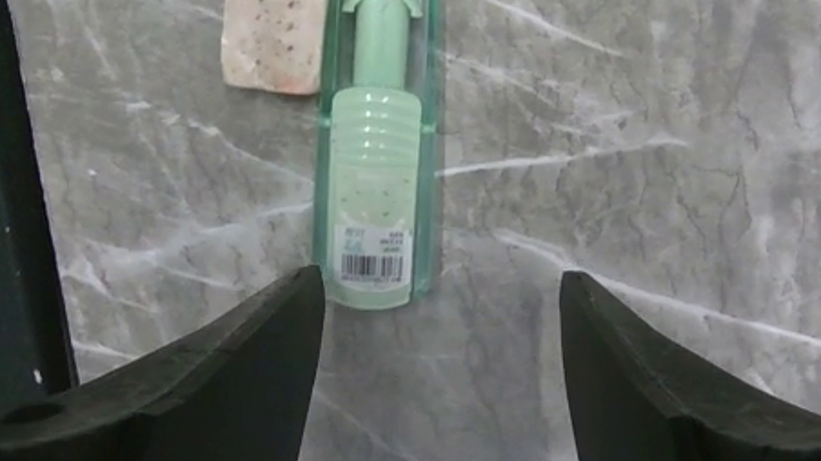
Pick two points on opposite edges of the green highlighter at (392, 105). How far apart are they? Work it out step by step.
Real size ≈ 2.6 cm
Edges: (320, 104), (438, 107)
Apparent size = sqrt((438 - 320)^2 + (107 - 104)^2) = 118 px
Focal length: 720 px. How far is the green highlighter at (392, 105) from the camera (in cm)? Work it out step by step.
Distance = focal length * real size / apparent size = 720 * 2.6 / 118 = 15.9 cm
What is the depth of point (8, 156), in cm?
15.8
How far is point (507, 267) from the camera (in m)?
0.173
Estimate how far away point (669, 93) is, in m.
0.165
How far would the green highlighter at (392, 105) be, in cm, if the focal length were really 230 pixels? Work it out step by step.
Distance = focal length * real size / apparent size = 230 * 2.6 / 118 = 5.1 cm
